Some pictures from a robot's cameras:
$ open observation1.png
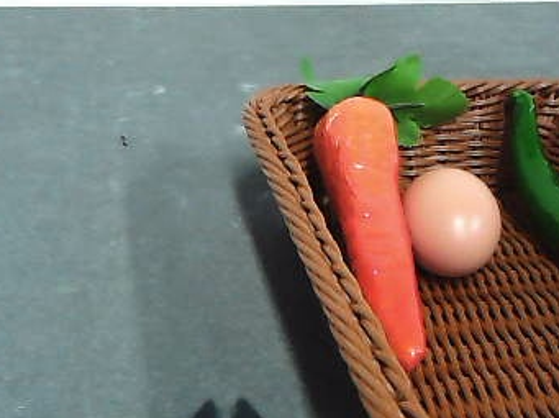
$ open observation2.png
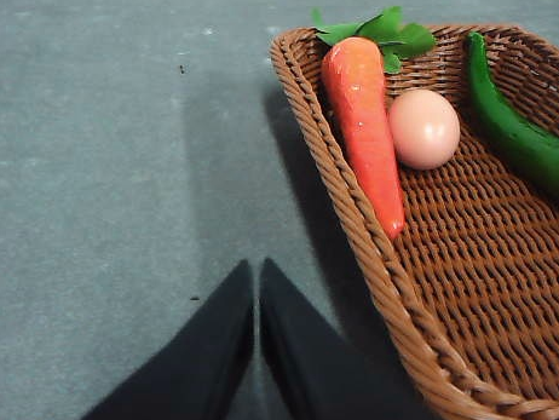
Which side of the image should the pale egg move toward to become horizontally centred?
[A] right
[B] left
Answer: [B]
